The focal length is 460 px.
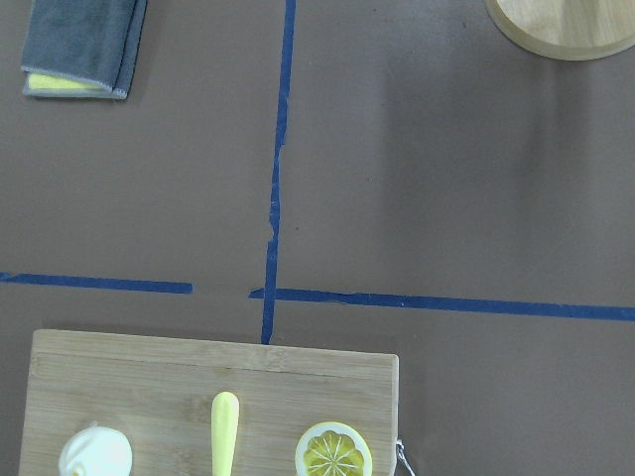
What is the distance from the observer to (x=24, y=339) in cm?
44.1

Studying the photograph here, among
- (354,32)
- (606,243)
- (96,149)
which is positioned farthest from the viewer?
(96,149)

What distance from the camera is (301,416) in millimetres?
365

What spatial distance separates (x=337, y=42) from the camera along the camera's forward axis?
411mm

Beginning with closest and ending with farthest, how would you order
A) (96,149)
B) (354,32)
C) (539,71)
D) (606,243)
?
1. (606,243)
2. (539,71)
3. (354,32)
4. (96,149)

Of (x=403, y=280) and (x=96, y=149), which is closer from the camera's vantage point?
(x=403, y=280)

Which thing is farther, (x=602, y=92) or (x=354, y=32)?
(x=354, y=32)

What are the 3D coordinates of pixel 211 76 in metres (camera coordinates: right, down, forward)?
(-0.101, -0.150, 0.432)

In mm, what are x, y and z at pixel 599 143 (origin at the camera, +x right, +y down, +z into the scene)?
(221, -73, 359)

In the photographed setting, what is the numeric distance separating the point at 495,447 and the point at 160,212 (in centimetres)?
34.6

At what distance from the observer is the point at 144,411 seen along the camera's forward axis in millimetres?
392

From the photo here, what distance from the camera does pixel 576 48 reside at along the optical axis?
1.185 feet

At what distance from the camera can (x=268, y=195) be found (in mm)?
408

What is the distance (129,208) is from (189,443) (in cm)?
21.8

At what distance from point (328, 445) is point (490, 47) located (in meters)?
0.35

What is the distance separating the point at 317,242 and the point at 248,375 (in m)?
0.12

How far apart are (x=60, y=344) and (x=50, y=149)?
0.19 m

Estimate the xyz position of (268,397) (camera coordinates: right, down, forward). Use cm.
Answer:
(-4.1, 13.0, 37.2)

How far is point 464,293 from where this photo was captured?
367 millimetres

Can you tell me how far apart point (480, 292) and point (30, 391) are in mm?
406

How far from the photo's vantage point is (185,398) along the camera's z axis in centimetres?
38.6

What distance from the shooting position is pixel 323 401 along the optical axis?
1.191ft
